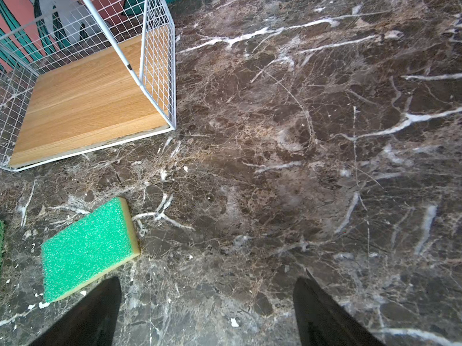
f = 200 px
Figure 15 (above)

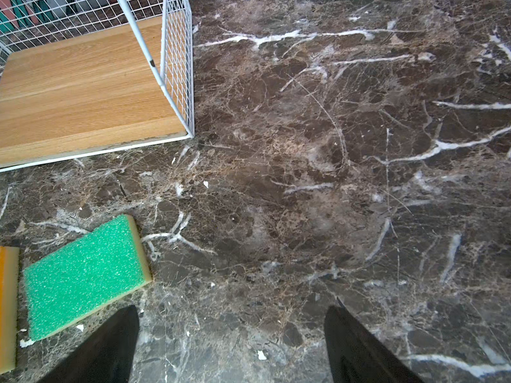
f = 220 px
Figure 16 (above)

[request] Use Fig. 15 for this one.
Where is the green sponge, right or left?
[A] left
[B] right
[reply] A
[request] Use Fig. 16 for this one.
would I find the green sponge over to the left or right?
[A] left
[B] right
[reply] A
